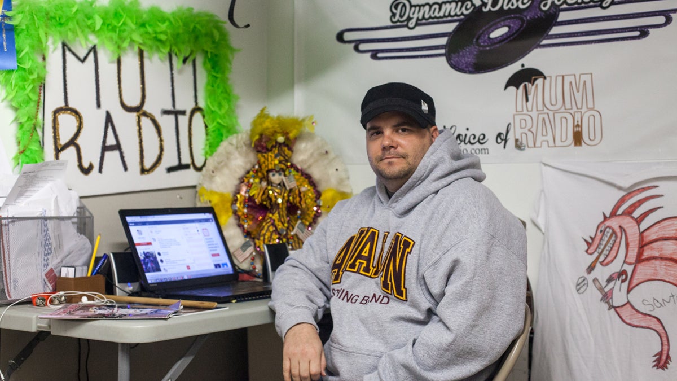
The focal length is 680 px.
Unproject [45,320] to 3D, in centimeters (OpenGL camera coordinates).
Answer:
(-69, -31, -161)

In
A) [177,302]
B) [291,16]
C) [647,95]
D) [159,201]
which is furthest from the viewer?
[291,16]

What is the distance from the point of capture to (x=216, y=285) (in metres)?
2.16

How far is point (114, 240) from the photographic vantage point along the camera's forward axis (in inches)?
89.7

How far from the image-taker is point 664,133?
80.0 inches

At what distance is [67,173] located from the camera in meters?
2.11

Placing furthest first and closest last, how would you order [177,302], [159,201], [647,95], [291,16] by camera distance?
[291,16] > [159,201] > [647,95] > [177,302]

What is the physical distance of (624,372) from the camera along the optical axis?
6.55ft

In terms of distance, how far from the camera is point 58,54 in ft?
6.82

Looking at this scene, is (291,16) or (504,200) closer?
(504,200)

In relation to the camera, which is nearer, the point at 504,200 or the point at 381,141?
the point at 381,141

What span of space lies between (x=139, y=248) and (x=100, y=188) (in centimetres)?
33

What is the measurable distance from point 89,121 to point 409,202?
112 centimetres

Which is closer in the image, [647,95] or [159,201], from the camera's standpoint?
[647,95]

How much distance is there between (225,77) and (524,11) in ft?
3.71

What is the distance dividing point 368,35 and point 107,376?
157 cm

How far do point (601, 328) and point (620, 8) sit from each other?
3.25 feet

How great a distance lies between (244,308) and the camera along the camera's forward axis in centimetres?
179

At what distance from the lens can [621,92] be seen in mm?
2104

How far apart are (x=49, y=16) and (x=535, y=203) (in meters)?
1.63

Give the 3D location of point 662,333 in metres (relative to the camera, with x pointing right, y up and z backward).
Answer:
(0.93, -0.41, -1.95)

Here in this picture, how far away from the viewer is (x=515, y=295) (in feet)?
4.93

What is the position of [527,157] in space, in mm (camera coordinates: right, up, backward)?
(636, 112, -2291)
